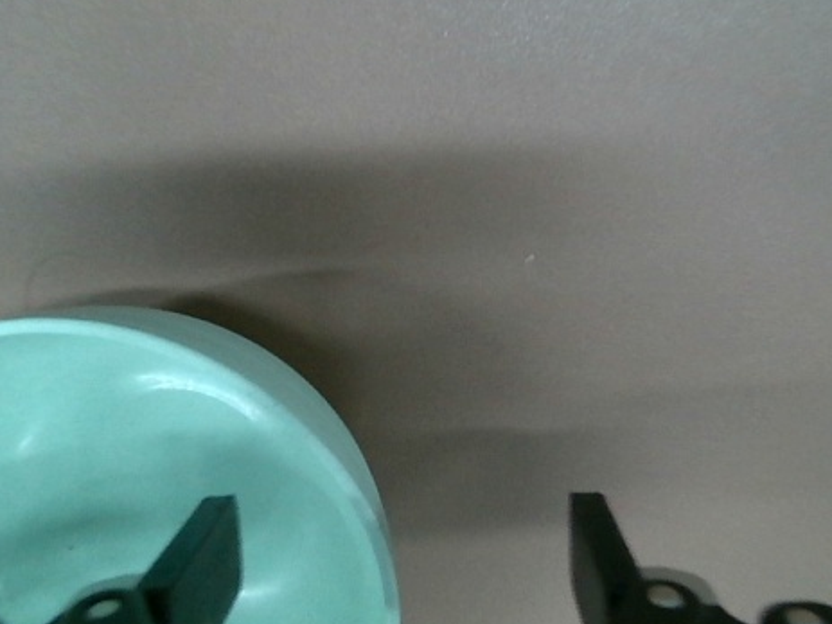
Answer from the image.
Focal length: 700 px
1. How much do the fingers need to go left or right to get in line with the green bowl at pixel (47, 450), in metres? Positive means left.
0.098
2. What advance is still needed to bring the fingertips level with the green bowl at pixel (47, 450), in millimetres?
25
